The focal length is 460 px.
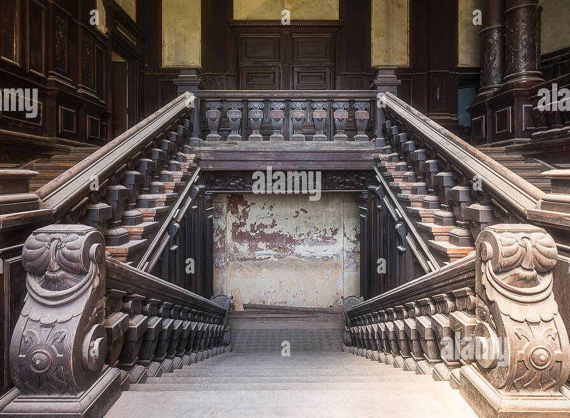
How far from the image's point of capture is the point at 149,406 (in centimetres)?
204

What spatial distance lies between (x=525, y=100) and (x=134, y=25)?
26.3 feet

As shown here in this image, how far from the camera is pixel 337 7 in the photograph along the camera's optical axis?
1116 centimetres

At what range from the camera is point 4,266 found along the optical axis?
5.92 feet

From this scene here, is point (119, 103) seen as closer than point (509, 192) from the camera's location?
No

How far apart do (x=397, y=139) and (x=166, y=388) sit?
3748 mm

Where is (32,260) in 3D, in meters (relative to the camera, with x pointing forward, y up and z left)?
(1.86, -0.21, 1.03)

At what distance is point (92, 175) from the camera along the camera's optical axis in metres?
2.81

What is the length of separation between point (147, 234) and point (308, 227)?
467 centimetres

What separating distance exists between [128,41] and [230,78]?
2416 mm

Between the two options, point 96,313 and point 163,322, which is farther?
point 163,322

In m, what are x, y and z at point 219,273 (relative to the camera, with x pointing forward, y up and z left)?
(8.00, -1.14, 1.14)

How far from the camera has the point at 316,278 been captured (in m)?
8.04

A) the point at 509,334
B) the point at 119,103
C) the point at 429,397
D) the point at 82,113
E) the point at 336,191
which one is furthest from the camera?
the point at 119,103

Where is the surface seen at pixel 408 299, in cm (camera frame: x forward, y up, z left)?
(349, -70, -94)

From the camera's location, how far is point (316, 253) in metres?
8.04

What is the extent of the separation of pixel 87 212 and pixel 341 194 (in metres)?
5.56

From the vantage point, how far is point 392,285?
5050mm

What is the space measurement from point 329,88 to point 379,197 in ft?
19.8

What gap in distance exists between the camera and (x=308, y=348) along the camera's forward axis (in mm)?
6962

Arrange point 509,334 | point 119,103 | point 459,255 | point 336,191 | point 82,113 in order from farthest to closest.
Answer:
point 119,103 → point 82,113 → point 336,191 → point 459,255 → point 509,334

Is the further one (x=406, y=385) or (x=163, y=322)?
(x=163, y=322)

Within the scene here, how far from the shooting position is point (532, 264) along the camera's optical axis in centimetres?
185
